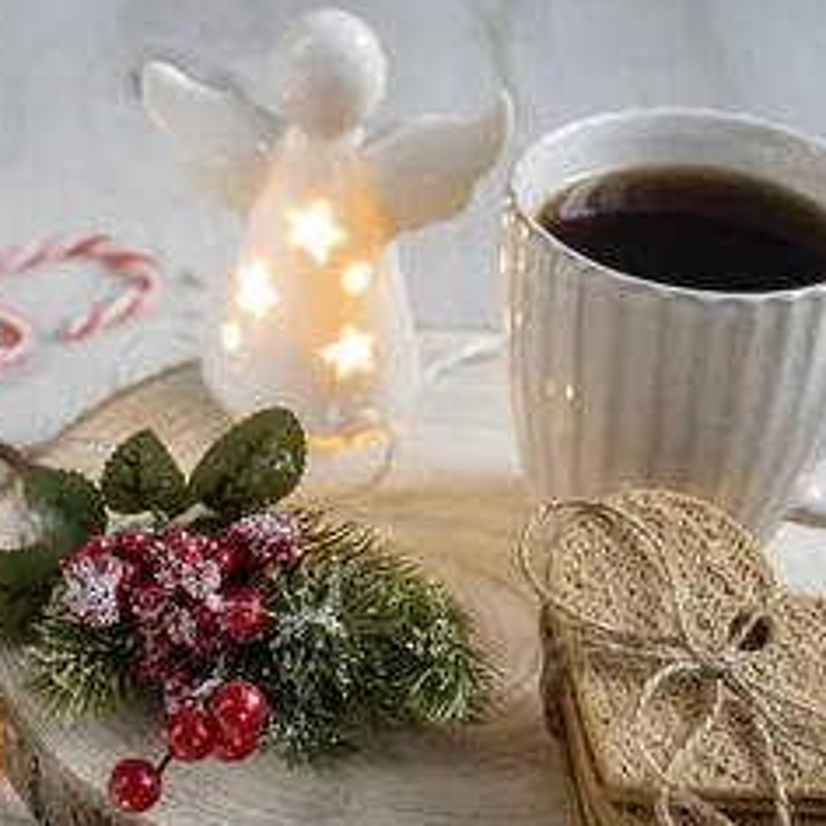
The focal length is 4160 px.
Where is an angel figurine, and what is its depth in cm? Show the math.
Location: (320, 222)
Endpoints: (316, 12), (330, 442)
Span in the image = sqrt((330 - 316)^2 + (442 - 12)^2) = 430 px
Physical span ≈ 11.7 cm
Depth = focal length * physical span / span in the image = 4160 * 11.7 / 430 = 113.2 cm
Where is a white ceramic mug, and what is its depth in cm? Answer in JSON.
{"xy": [722, 344], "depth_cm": 104.9}
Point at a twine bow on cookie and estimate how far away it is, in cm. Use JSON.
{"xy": [768, 747], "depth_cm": 100.2}
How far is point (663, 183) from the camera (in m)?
1.096
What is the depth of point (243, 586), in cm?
105.3
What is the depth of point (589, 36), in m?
1.423
